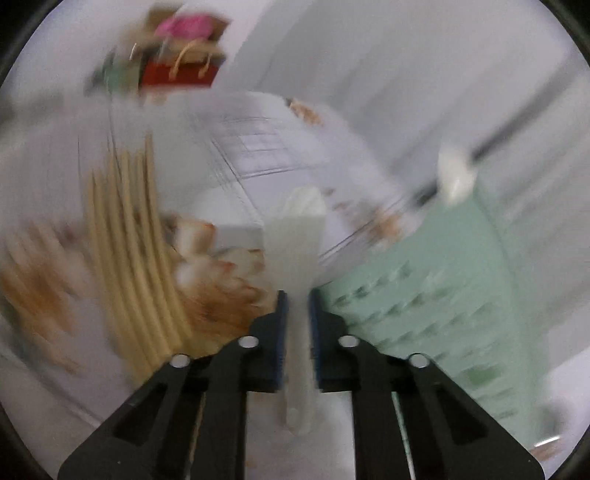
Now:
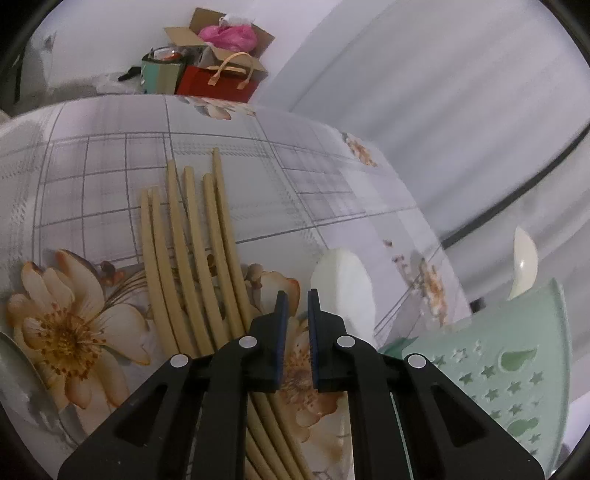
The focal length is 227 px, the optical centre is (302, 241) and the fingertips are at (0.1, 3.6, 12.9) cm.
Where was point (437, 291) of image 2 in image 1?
[394, 236]
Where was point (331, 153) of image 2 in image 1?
[269, 117]
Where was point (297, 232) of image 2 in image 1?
[217, 187]
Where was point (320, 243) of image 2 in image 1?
[242, 193]
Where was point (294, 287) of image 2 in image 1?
[210, 232]
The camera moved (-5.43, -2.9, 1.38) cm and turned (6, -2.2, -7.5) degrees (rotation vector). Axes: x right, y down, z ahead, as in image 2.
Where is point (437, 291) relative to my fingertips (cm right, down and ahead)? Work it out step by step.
Same point in image 1: (394, 236)
Lens distortion: too large to triangulate
Estimated depth ≈ 28.8 cm
Right of the camera ≈ 20.1 cm
Down from the camera ≈ 7.4 cm
From the fingertips = (right, down, depth) - fingertips = (20.1, 7.4, 28.8) - (0.1, 3.6, 12.9) = (20.0, 3.8, 15.9) cm
Between the fingers? no
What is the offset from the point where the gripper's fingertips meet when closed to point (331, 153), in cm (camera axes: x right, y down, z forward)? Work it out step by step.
Same point in image 1: (269, 117)
Lens distortion: too large to triangulate
Estimated depth ≈ 28.7 cm
Right of the camera ≈ 3.9 cm
Down from the camera ≈ -11.9 cm
From the fingertips = (right, down, depth) - fingertips = (3.9, -11.9, 28.7) - (0.1, 3.6, 12.9) = (3.8, -15.5, 15.8) cm
Between the fingers? no
